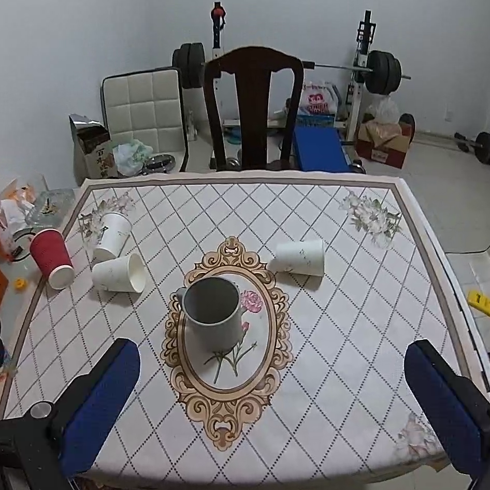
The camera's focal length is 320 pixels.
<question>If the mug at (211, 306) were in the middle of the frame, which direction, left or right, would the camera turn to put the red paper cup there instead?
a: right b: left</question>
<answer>b</answer>
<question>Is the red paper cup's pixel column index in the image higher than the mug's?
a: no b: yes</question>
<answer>a</answer>
